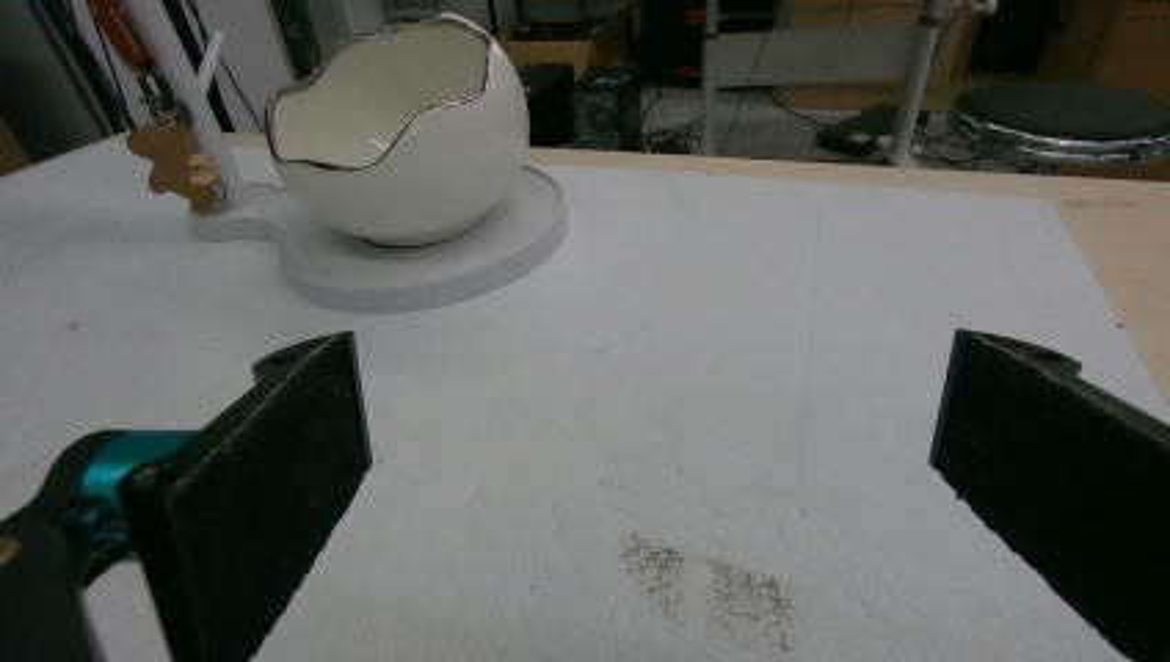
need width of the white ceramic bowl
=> About 12.6 cm.
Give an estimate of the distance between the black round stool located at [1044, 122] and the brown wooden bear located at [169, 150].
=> About 113.6 cm.
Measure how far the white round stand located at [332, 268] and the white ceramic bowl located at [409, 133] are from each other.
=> About 9.2 cm.
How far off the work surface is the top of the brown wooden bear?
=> About 6.8 cm.
